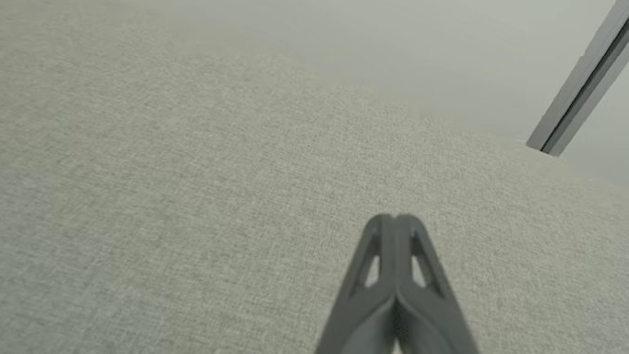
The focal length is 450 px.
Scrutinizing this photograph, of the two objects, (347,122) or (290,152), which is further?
(347,122)

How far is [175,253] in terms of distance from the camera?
21.0 cm

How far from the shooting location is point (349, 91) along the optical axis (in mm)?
414

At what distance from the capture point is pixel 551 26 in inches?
24.06

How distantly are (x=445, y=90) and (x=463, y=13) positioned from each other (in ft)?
0.40

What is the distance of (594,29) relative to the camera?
596 mm

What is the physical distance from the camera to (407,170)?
0.31 metres

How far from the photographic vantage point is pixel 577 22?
59.7 cm

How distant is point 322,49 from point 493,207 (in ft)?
1.66

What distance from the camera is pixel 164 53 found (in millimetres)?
370

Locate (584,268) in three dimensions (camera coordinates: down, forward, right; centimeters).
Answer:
(5.9, 26.1, 17.3)

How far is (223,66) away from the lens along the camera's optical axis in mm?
379

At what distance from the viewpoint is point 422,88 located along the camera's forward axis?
0.72 metres

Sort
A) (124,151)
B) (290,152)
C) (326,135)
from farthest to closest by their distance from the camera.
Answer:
(326,135)
(290,152)
(124,151)

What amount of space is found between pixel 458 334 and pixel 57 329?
157mm

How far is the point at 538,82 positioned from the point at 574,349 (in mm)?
553

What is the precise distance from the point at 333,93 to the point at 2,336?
0.29 meters

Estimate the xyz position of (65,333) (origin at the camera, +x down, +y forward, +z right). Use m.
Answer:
(0.055, 0.174, -0.086)

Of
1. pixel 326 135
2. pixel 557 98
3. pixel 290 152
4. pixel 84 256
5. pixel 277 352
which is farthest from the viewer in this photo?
pixel 557 98

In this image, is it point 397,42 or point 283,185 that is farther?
point 397,42

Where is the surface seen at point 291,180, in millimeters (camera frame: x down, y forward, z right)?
(2, 270, -12)

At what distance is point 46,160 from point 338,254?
146 mm
